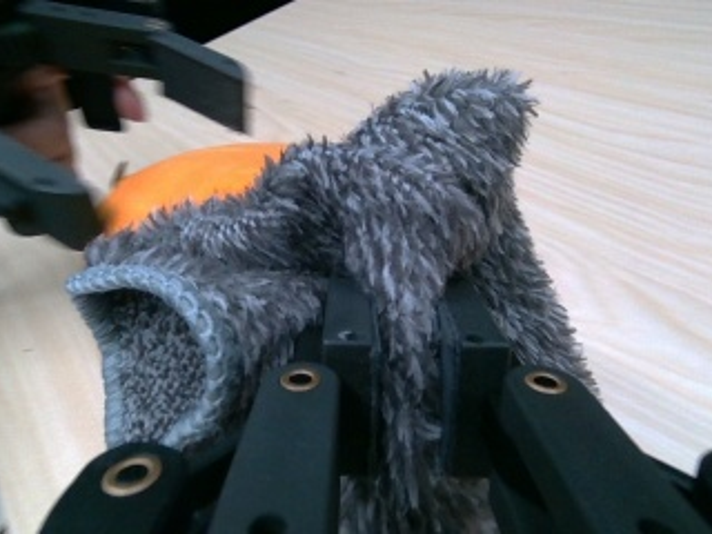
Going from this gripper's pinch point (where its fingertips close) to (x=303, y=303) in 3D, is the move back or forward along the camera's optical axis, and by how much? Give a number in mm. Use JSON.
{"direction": "back", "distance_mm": 23}

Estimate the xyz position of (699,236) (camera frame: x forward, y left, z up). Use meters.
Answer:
(0.225, -0.159, 0.014)

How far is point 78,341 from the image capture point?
255 mm

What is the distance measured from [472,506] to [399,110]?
0.242 feet

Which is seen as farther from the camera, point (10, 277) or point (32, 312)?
point (10, 277)

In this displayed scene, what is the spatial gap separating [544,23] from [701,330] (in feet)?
1.071

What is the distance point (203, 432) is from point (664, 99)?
13.39 inches

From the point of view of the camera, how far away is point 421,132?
91mm

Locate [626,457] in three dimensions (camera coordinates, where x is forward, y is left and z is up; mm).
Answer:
(55, -30, -21)

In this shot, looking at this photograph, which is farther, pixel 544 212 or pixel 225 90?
pixel 544 212

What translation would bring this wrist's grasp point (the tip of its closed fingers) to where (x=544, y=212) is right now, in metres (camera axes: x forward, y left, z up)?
(0.144, -0.093, 0.037)

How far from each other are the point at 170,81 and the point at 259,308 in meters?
0.131

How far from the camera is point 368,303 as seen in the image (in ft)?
0.274

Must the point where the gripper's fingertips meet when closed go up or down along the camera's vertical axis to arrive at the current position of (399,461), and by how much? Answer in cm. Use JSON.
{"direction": "down", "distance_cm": 2.3}

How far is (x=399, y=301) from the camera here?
0.083 meters

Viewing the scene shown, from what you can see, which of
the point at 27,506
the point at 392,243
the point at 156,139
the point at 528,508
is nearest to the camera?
the point at 528,508

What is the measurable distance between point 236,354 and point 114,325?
0.106 feet

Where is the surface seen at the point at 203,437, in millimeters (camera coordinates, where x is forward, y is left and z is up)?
(87, 28, -31)

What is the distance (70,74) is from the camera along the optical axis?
6.98 inches

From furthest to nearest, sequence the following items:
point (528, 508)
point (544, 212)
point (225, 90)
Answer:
point (544, 212), point (225, 90), point (528, 508)

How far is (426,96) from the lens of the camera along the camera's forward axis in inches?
3.69

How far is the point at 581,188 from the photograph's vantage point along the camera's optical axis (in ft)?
0.866

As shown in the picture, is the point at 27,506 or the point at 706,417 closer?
the point at 706,417

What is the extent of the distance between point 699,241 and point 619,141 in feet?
0.287

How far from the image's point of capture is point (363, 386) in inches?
2.89

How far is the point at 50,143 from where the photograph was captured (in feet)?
0.590

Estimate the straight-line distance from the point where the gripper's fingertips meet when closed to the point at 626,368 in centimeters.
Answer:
12.8
